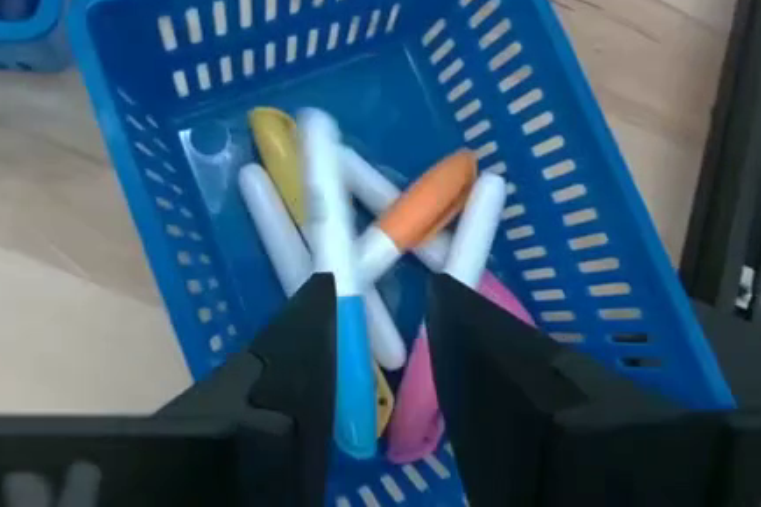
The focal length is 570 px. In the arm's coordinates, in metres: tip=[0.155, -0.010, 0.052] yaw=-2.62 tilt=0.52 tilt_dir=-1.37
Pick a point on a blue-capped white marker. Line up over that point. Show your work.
Blue-capped white marker: at (330, 228)
Going straight down, the gripper lands at: (339, 287)
Gap right in the picture ≈ -0.001 m
Gap up in the picture ≈ 0.016 m
Picture right, in the arm's axes = (cos(yaw), sin(yaw)) = (cos(-2.62), sin(-2.62)) = (-0.867, -0.498)
Picture up, in the arm's axes = (-sin(yaw), cos(yaw)) = (0.498, -0.867)
Move = gap right · picture right + gap up · picture up = -0.001 · (-0.867, -0.498) + 0.016 · (0.498, -0.867) = (0.009, -0.013) m
Goal = tip + move = (0.155, -0.010) + (0.009, -0.013) = (0.164, -0.023) m
Distance to move = √(0.009² + (-0.013)²) = 0.016 m
Lined up to begin with (within 0.02 m)? 0.016 < 0.02, so yes
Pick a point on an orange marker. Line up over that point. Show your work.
Orange marker: at (419, 214)
Going straight down, the gripper lands at: (339, 287)
Gap right in the picture ≈ 0.025 m
Gap up in the picture ≈ 0.020 m
Picture right, in the arm's axes = (cos(yaw), sin(yaw)) = (cos(-2.62), sin(-2.62)) = (-0.867, -0.498)
Picture up, in the arm's axes = (-sin(yaw), cos(yaw)) = (0.498, -0.867)
Move = gap right · picture right + gap up · picture up = 0.025 · (-0.867, -0.498) + 0.020 · (0.498, -0.867) = (-0.012, -0.030) m
Goal = tip + move = (0.155, -0.010) + (-0.012, -0.030) = (0.143, -0.040) m
Distance to move = √((-0.012)² + (-0.030)²) = 0.032 m
Lined up to begin with (within 0.02 m)? 0.032 ≥ 0.02, so no
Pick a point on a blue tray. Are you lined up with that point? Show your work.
Blue tray: at (377, 18)
Going straight down, the gripper lands at: (339, 287)
Gap right in the picture ≈ 0.017 m
Gap up in the picture ≈ 0.084 m
Picture right, in the arm's axes = (cos(yaw), sin(yaw)) = (cos(-2.62), sin(-2.62)) = (-0.867, -0.498)
Picture up, in the arm's axes = (-sin(yaw), cos(yaw)) = (0.498, -0.867)
Move = gap right · picture right + gap up · picture up = 0.017 · (-0.867, -0.498) + 0.084 · (0.498, -0.867) = (0.027, -0.081) m
Goal = tip + move = (0.155, -0.010) + (0.027, -0.081) = (0.182, -0.091) m
Distance to move = √(0.027² + (-0.081)²) = 0.085 m
Lined up (within 0.02 m)? 0.085 ≥ 0.02, so no
